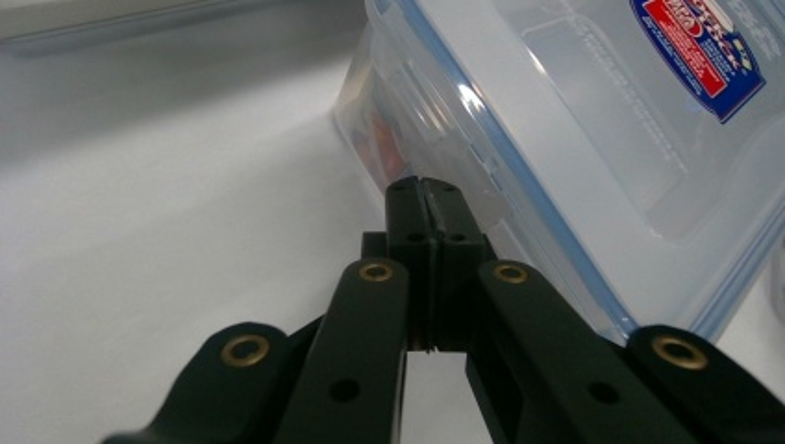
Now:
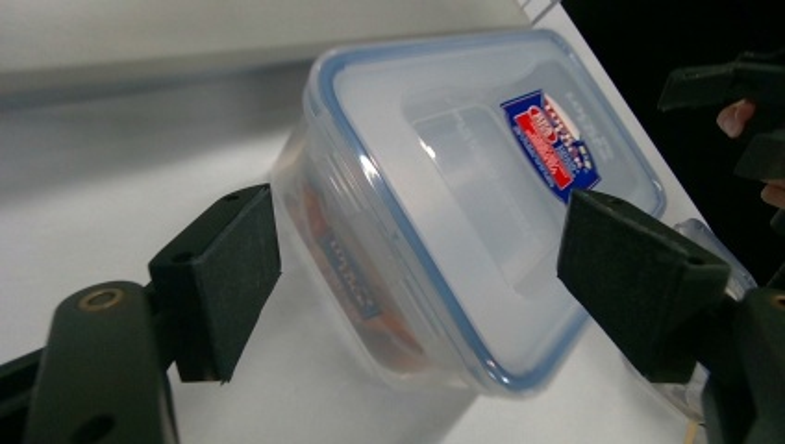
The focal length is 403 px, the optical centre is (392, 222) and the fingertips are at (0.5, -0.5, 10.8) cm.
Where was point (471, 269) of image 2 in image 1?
[598, 199]
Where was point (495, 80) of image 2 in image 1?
out of view
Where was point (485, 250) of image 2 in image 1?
[612, 177]
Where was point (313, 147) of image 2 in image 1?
[382, 58]
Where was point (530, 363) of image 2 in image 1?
[679, 323]
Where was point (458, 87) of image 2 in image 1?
out of view
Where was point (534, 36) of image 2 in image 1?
out of view
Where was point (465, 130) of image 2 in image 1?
[579, 24]
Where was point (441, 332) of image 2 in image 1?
[557, 281]
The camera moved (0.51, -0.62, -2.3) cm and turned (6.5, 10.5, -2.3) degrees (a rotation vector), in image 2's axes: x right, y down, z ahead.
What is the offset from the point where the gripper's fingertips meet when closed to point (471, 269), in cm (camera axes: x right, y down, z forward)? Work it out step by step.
In image 1: (598, 199)
Lens distortion: small
Without the rotation = (598, 199) rotated by (-6.5, -10.5, 2.3) degrees = (512, 251)
Disparity in x = 512 - 471 = 41 px
Pixels from centre = 512 - 392 = 120 px
Depth = (focal length * move right - pixels from centre * move ahead) / disparity = (403 * 0.51 - 120 * (-2.3)) / 41 = (205.53 - (-276)) / 41 = 481.53 / 41 = 11.7 cm
Right of the camera = (x - centre x) * depth / focal length = (471 - 392) * 11.7 / 403 = 2.3 cm
Down from the camera = (y - centre y) * depth / focal length = (269 - 222) * 11.7 / 403 = 1.4 cm
From the fingertips = (right, down, depth) - fingertips = (2.3, 1.4, 11.7) - (0.5, -0.5, 10.8) = (1.8, 1.9, 0.9) cm
Would the fingertips close on that exact spot? no
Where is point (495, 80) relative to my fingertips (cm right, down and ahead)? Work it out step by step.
In image 1: out of view, so can't triangulate
Estimated depth ~ 16.8 cm
Right of the camera = (x - centre x) * depth / focal length = (495 - 392) * 16.8 / 403 = 4.3 cm
Down from the camera = (y - centre y) * depth / focal length = (80 - 222) * 16.8 / 403 = -5.9 cm
From the fingertips = (right, down, depth) - fingertips = (4.3, -5.9, 16.8) - (0.5, -0.5, 10.8) = (3.8, -5.4, 6.0) cm
Would the fingertips close on that exact spot? no
